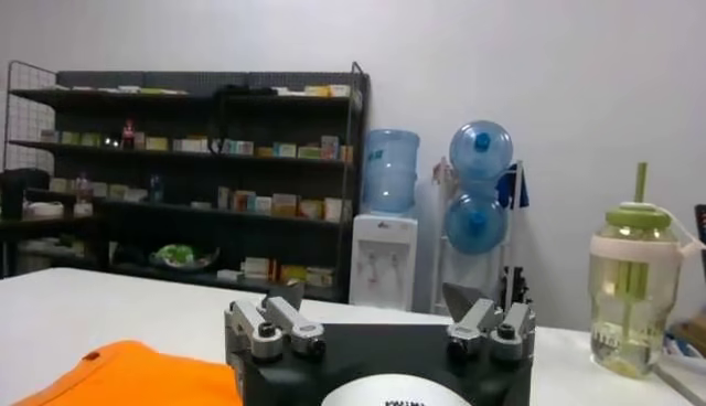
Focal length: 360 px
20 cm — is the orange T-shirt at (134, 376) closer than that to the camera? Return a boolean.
False

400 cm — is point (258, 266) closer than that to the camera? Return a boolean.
True

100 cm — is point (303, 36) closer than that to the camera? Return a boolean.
False

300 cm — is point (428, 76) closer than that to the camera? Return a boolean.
True

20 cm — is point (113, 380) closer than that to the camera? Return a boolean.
False

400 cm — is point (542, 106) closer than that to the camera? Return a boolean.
True

